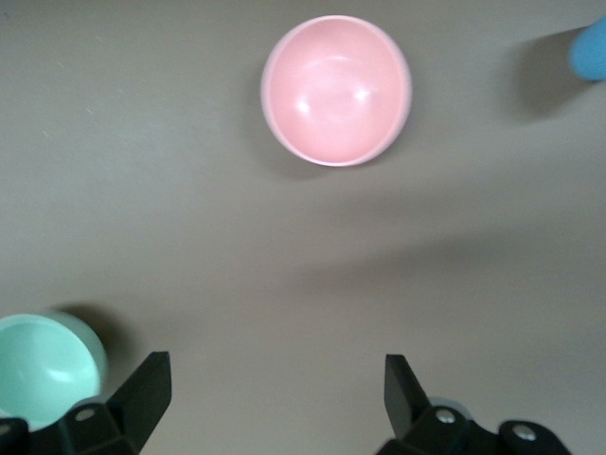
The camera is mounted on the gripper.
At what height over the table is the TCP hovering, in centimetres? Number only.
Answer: 26
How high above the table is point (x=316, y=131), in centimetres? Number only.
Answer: 2
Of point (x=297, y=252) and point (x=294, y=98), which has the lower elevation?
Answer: point (x=297, y=252)
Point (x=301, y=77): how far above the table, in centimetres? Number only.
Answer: 2
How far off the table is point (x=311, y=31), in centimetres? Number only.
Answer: 5
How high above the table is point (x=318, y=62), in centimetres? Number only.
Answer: 2
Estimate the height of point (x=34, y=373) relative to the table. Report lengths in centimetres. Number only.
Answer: 2
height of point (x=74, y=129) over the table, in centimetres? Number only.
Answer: 0
